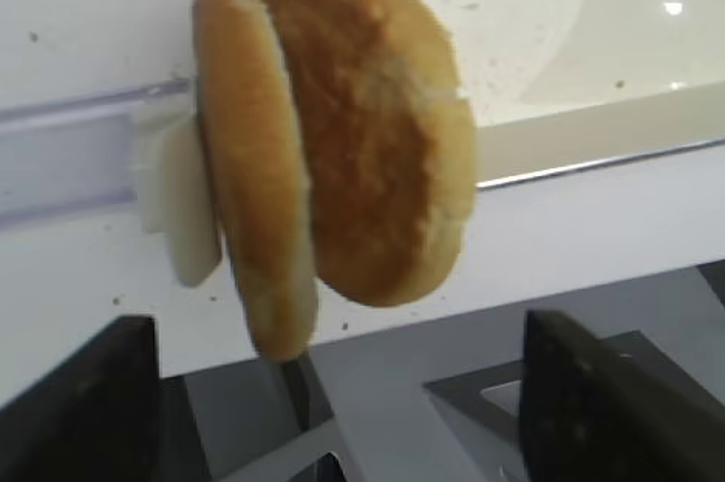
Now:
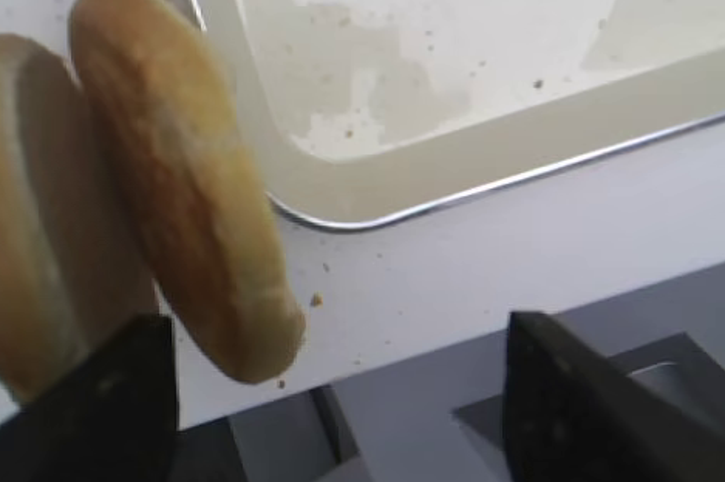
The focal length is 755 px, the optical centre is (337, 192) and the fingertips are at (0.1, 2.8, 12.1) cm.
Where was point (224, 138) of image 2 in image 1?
[451, 89]
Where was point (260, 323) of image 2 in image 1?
[436, 248]
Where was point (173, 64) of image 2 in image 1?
[409, 24]
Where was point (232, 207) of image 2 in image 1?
[448, 147]
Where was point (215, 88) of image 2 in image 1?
[445, 48]
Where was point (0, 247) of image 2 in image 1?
[276, 156]
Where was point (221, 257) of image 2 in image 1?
[422, 188]
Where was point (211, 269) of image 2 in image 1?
[389, 201]
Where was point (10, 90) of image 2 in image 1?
[271, 28]
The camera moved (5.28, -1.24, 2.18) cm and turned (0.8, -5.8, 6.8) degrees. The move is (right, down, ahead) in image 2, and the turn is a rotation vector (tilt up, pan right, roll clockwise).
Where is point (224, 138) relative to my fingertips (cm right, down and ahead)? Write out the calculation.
Same point in image 1: (451, 89)
Lens distortion: small
With the camera's turn undone = (451, 89) rotated by (-0.8, 5.8, -6.8) degrees = (517, 80)
Shift in x = 517 - 224 = 293 px
Pixels from centre = 517 - 337 = 180 px
Depth = (focal length × move right - pixels from centre × move ahead) / shift = (755 × 5.28 - 180 × 2.18) / 293 = (3986.4 - 392.4) / 293 = 3594 / 293 = 12.3 cm
Right of the camera = (x - centre x) × depth / focal length = (224 - 337) × 12.3 / 755 = -1.8 cm
Down from the camera = (y - centre y) × depth / focal length = (138 - 192) × 12.3 / 755 = -0.9 cm
Offset = (right, down, depth) - fingertips = (-1.8, -0.9, 12.3) - (0.1, 2.8, 12.1) = (-1.9, -3.7, 0.2) cm
Between the fingers? no
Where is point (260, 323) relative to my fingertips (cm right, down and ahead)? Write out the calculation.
Same point in image 1: (436, 248)
Lens distortion: small
With the camera's turn undone = (436, 248) rotated by (-0.8, 5.8, -6.8) degrees = (522, 243)
Shift in x = 522 - 260 = 262 px
Pixels from centre = 522 - 337 = 185 px
Depth = (focal length × move right - pixels from centre × move ahead) / shift = (755 × 5.28 - 185 × 2.18) / 262 = (3986.4 - 403.3) / 262 = 3583.1 / 262 = 13.7 cm
Right of the camera = (x - centre x) × depth / focal length = (260 - 337) × 13.7 / 755 = -1.4 cm
Down from the camera = (y - centre y) × depth / focal length = (323 - 192) × 13.7 / 755 = 2.4 cm
Offset = (right, down, depth) - fingertips = (-1.4, 2.4, 13.7) - (0.1, 2.8, 12.1) = (-1.5, -0.4, 1.6) cm
Between the fingers? no
